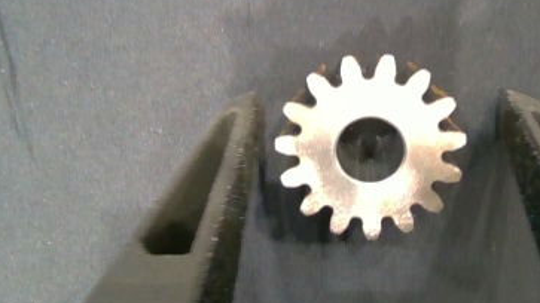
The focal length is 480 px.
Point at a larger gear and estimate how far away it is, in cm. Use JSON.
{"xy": [369, 106], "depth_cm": 10.1}
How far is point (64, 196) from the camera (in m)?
0.14
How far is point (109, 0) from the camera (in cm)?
12.7
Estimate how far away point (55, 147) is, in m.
0.14
